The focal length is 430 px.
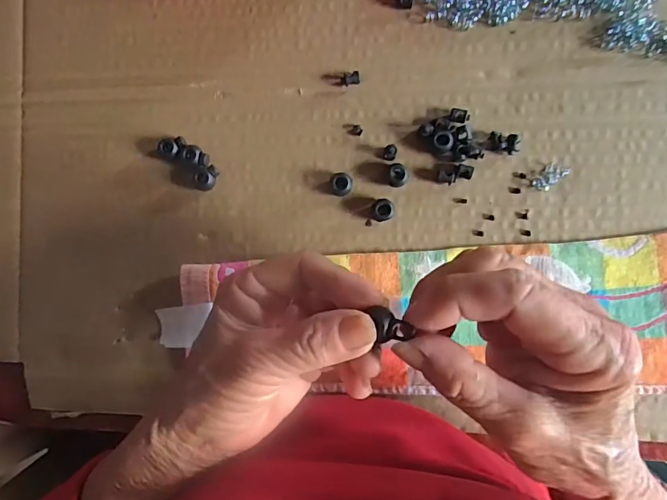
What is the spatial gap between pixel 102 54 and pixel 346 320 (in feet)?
0.899

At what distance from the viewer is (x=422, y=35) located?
0.953 feet

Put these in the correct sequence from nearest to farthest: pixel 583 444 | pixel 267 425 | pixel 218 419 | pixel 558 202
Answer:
1. pixel 583 444
2. pixel 218 419
3. pixel 267 425
4. pixel 558 202

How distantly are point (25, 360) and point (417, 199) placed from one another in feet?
1.017

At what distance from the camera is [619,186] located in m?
0.283

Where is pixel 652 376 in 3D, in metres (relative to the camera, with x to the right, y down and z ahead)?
(0.198, 0.079, 0.278)

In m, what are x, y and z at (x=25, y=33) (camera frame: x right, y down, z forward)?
(-0.230, -0.162, 0.309)

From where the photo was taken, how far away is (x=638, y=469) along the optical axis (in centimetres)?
18.3

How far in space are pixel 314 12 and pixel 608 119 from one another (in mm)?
205

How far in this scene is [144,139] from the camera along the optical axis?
0.305 metres

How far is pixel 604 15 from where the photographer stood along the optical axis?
0.919 feet

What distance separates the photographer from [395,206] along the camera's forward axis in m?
0.292

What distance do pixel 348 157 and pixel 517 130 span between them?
0.367 ft

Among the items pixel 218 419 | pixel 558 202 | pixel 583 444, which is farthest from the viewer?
pixel 558 202

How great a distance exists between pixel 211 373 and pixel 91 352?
170 millimetres

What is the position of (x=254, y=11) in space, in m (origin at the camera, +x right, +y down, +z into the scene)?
(-0.056, -0.167, 0.298)

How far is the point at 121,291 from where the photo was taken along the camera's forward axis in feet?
1.009

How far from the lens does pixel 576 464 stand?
0.169 m

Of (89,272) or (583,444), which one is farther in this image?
(89,272)

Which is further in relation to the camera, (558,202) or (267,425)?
(558,202)

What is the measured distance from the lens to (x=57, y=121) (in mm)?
309

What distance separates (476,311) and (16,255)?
1.078ft
